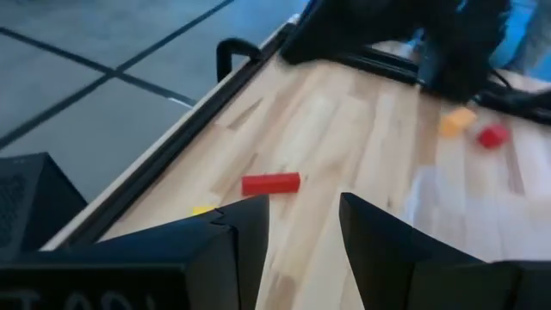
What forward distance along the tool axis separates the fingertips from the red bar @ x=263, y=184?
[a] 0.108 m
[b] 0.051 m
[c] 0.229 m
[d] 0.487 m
[c]
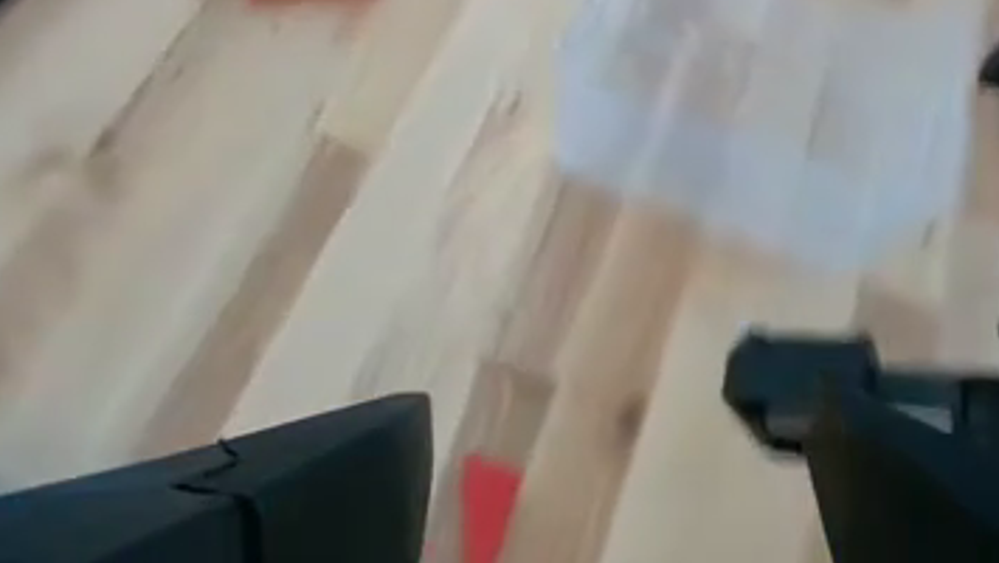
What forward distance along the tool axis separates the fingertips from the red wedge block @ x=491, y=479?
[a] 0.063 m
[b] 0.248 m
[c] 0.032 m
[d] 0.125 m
[b]
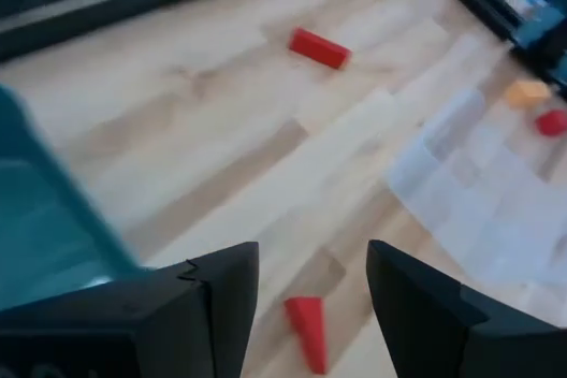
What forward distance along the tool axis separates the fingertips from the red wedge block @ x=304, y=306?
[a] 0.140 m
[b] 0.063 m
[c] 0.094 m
[a]
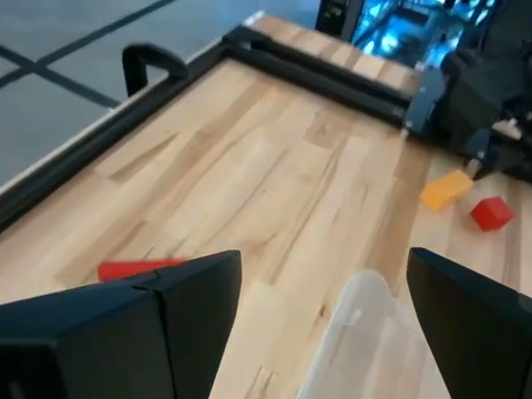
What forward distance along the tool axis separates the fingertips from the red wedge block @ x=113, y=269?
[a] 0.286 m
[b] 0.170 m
[b]
